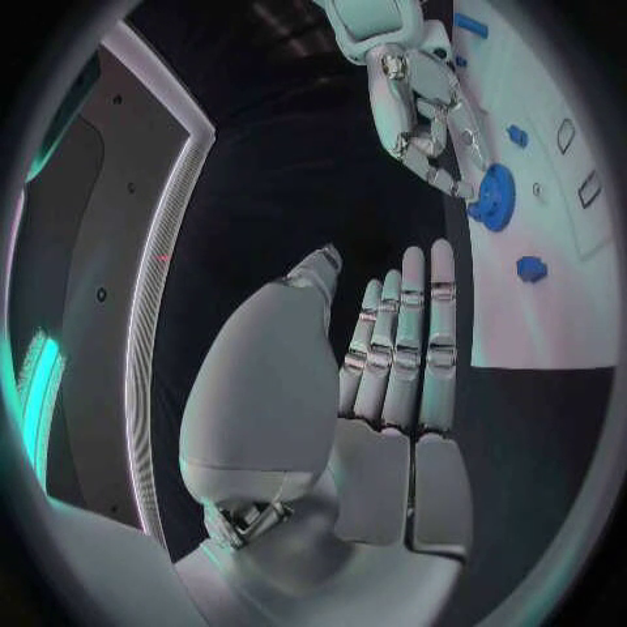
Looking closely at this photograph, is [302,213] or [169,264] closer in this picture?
[302,213]

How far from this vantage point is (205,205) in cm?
90.0

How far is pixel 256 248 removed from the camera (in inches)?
27.61

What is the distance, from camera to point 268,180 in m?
0.757

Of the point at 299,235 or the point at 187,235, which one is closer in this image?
the point at 299,235

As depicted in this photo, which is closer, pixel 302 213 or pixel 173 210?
pixel 302 213

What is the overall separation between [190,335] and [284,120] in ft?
3.694

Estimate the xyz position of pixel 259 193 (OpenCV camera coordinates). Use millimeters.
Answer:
(-279, -464, 759)

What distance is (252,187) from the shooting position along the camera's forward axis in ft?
2.573

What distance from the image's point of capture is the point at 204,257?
80.7 cm

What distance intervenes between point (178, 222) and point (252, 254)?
82.3 centimetres

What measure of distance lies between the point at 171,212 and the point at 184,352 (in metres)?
0.827

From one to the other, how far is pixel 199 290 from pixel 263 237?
413 mm

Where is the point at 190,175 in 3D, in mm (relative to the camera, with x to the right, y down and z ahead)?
(-977, -851, 996)

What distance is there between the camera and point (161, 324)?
869 millimetres

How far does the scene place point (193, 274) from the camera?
0.815 meters

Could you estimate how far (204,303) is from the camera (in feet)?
2.468

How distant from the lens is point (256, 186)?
2.544 ft

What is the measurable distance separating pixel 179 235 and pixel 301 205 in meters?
0.919

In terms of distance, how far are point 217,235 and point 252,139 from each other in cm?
59.2

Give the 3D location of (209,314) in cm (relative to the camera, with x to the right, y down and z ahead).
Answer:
(-49.6, 0.2, 73.3)
